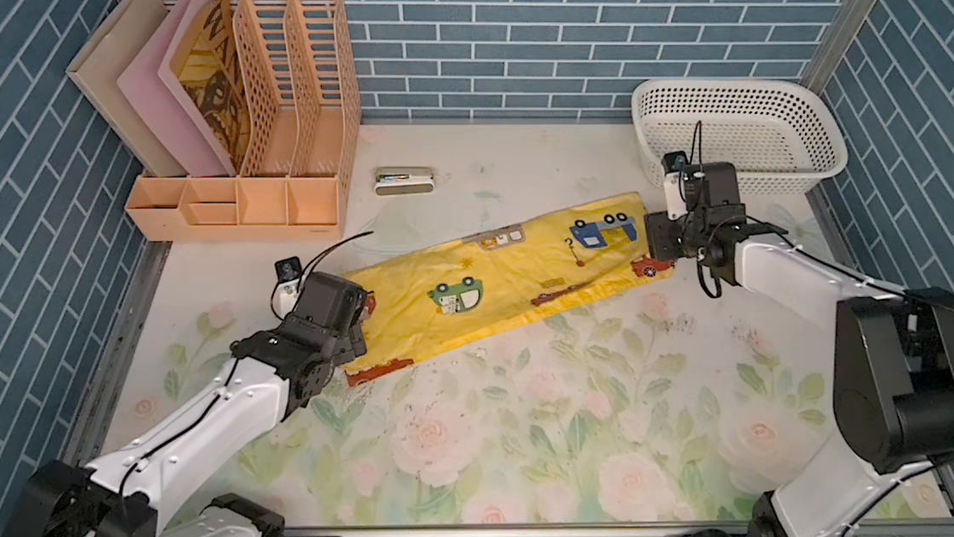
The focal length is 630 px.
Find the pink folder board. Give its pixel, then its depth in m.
(143, 83), 0.905 m
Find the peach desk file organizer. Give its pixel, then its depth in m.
(301, 62), 1.104 m
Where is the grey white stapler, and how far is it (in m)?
(386, 181), 1.112 m
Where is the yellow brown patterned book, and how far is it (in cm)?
(213, 65), 101.8 cm
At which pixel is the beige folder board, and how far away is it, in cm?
(102, 64), 90.2 cm
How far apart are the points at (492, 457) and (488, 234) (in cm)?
35.0
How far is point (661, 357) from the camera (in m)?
0.93
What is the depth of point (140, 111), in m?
0.92
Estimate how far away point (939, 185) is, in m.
0.88
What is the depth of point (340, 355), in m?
0.80
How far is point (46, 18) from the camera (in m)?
0.85
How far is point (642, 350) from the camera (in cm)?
93.7
